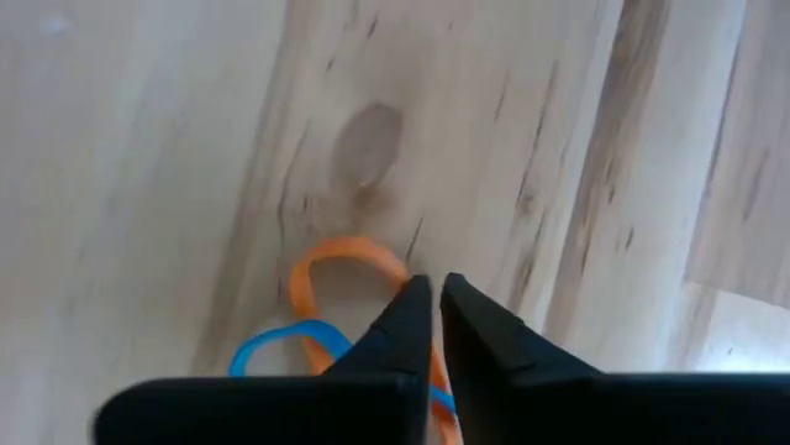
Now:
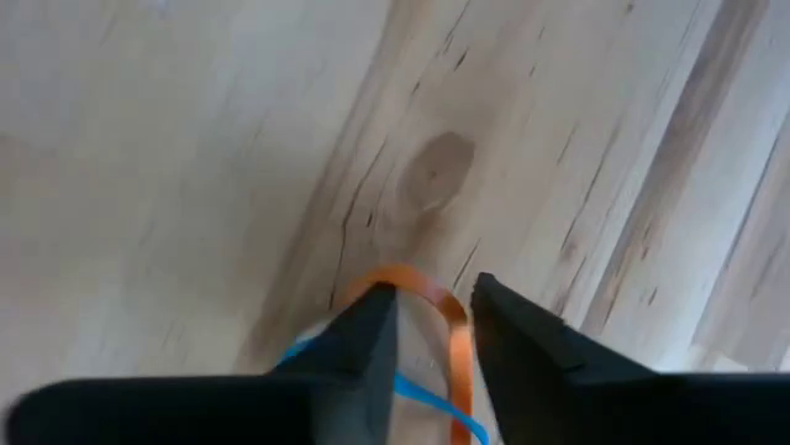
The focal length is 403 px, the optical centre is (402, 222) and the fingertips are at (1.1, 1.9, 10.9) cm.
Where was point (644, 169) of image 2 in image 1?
[594, 106]
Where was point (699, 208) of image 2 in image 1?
[663, 137]
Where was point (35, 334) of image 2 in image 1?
out of view
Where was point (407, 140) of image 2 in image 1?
[330, 118]
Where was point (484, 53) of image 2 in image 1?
[395, 18]
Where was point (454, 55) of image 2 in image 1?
[364, 24]
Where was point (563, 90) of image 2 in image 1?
[487, 41]
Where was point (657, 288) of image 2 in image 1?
[633, 230]
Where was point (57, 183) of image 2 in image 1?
out of view
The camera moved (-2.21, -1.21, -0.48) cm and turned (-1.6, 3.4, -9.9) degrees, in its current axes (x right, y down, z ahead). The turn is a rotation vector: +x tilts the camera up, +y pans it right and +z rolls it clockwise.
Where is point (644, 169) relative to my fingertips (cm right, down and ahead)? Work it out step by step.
In image 1: (594, 106)
Lens distortion: small
Corrected for the turn = (594, 106) rotated by (1.6, -3.4, 9.9) degrees = (584, 129)
Disparity in x = 584 - 644 = -60 px
Pixels from centre = 584 - 402 = 182 px
Depth = (focal length * move right - pixels from centre * move ahead) / disparity = (403 * (-2.21) - 182 * (-0.48)) / (-60) = (-890.63 - (-87.36)) / (-60) = -803.27 / (-60) = 13.4 cm
Right of the camera = (x - centre x) * depth / focal length = (644 - 402) * 13.4 / 403 = 8.0 cm
Down from the camera = (y - centre y) * depth / focal length = (169 - 222) * 13.4 / 403 = -1.8 cm
Offset = (right, down, depth) - fingertips = (8.0, -1.8, 13.4) - (1.1, 1.9, 10.9) = (6.9, -3.7, 2.5) cm
Would closing now pinch that exact spot? no
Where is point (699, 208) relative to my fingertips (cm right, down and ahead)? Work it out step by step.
In image 1: (663, 137)
Lens distortion: small
Corrected for the turn = (663, 137) rotated by (1.6, -3.4, 9.9) degrees = (643, 171)
Disparity in x = 643 - 699 = -56 px
Pixels from centre = 643 - 402 = 241 px
Depth = (focal length * move right - pixels from centre * move ahead) / disparity = (403 * (-2.21) - 241 * (-0.48)) / (-56) = (-890.63 - (-115.68)) / (-56) = -774.95 / (-56) = 13.8 cm
Right of the camera = (x - centre x) * depth / focal length = (699 - 402) * 13.8 / 403 = 10.2 cm
Down from the camera = (y - centre y) * depth / focal length = (208 - 222) * 13.8 / 403 = -0.5 cm
Offset = (right, down, depth) - fingertips = (10.2, -0.5, 13.8) - (1.1, 1.9, 10.9) = (9.1, -2.4, 2.9) cm
Would closing now pinch that exact spot? no
